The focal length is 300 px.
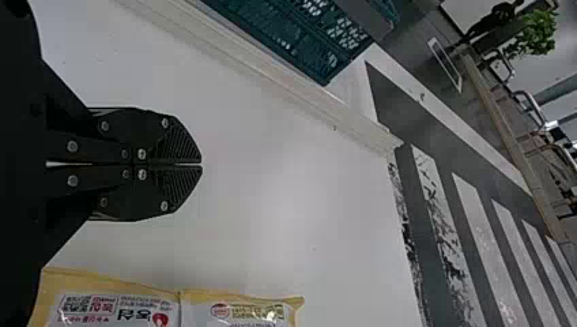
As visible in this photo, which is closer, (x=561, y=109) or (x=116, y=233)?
(x=116, y=233)

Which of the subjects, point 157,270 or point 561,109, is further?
point 561,109

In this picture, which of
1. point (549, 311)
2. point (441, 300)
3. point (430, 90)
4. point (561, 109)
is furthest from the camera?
point (561, 109)

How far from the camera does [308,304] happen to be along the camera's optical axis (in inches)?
12.22

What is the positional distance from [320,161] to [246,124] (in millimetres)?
125

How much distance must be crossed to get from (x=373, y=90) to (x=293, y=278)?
2.621 meters

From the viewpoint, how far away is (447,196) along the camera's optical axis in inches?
105.46

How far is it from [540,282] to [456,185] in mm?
1615

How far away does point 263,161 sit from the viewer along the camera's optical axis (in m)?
0.365

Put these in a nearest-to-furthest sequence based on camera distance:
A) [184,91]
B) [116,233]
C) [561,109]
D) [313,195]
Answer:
1. [116,233]
2. [184,91]
3. [313,195]
4. [561,109]

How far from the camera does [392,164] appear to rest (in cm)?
227.5

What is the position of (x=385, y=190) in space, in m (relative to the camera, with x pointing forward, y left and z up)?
(0.521, -0.163, -0.049)

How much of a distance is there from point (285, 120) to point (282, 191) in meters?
0.117

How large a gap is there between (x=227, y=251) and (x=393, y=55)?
3.884 metres

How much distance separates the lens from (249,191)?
1.087ft

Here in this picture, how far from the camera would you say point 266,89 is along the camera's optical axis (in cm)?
43.3

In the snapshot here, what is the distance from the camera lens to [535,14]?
6.433 meters

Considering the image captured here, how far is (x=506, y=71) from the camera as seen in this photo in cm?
719.7

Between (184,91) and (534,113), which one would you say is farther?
(534,113)

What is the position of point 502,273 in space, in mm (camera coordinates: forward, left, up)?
(2714, -1943, -1028)

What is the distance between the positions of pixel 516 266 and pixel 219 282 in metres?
3.763

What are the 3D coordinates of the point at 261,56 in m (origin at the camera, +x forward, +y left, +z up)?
(0.404, 0.043, 0.145)

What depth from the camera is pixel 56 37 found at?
0.272 meters
